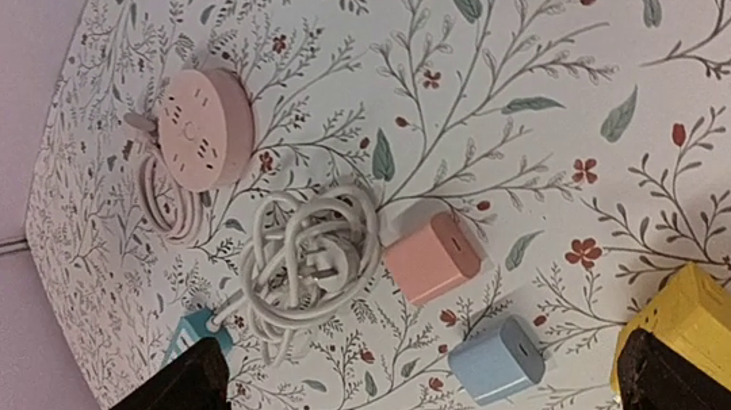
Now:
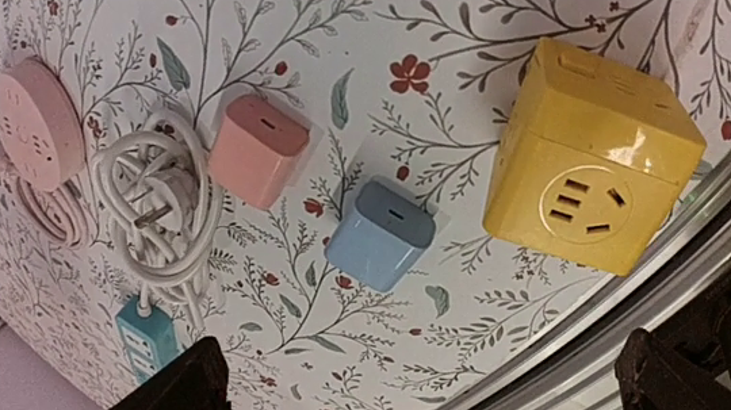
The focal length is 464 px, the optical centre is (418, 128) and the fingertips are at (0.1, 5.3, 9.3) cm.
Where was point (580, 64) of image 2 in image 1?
[714, 291]
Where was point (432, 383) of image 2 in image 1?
out of view
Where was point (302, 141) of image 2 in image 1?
[476, 268]
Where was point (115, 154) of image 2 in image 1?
[311, 209]
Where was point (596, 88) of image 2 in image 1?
[723, 313]
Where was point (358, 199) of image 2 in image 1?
[502, 329]
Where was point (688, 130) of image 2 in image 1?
out of view
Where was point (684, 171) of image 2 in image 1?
out of view
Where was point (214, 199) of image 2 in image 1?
[364, 277]
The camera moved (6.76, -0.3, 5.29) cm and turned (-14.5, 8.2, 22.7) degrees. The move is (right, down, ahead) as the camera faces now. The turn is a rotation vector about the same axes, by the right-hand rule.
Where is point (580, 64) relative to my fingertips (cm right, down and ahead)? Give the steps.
Match in image 1: (714, 291)
Lens distortion: too large to triangulate
Estimated depth: about 15.0 cm
Right of the camera: about 5.5 cm
Down from the camera: about -2.2 cm
From the fingertips = (right, down, depth) - fingertips = (5.5, -2.2, 15.0) - (0.1, 5.3, 9.3) = (5.4, -7.5, 5.7) cm
Between the fingers? no
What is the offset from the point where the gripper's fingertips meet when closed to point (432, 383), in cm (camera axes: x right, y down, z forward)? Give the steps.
Match in image 1: out of view, so can't triangulate
Estimated depth: about 30.3 cm
Right of the camera: about 1.0 cm
Down from the camera: about 18.6 cm
From the fingertips = (right, down, depth) - fingertips = (1.0, 18.6, 30.3) - (0.1, 5.3, 9.3) = (0.9, 13.3, 21.0) cm
Between the fingers? no
